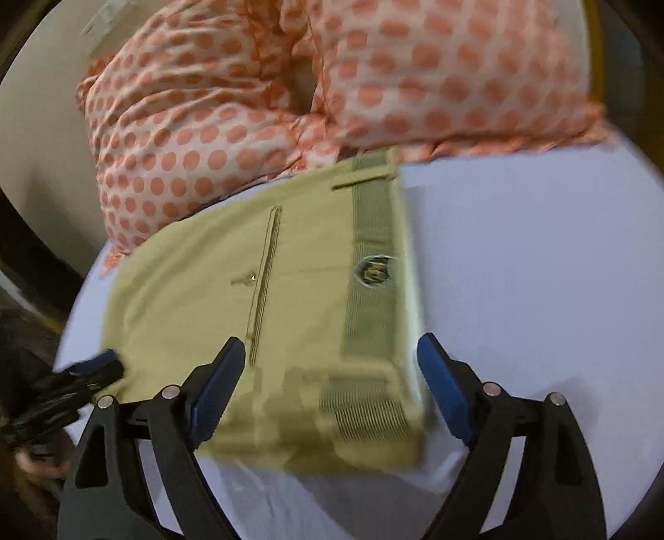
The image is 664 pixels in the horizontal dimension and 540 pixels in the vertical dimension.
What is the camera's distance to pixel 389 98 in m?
0.215

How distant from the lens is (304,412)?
0.383 feet

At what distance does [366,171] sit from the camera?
0.197m

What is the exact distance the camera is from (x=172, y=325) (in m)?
0.194

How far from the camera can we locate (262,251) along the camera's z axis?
201mm

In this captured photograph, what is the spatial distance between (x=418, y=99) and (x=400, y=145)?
0.059m

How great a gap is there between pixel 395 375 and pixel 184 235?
24.5 centimetres

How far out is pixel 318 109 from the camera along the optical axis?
30.9cm

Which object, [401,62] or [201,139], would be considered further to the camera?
[201,139]

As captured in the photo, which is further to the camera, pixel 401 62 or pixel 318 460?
pixel 401 62

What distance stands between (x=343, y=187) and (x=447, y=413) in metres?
0.177

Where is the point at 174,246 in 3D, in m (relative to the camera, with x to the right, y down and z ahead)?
(-0.170, -0.026, 0.239)

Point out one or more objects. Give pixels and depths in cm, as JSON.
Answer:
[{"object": "pants", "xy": [257, 299], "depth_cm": 17.8}]

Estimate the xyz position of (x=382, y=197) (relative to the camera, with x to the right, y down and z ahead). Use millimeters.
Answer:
(38, -55, 183)

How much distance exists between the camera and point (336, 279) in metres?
0.167

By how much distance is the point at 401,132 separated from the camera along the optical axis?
23.8 cm

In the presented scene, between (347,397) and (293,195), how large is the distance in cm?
17.2

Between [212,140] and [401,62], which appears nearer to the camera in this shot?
[401,62]
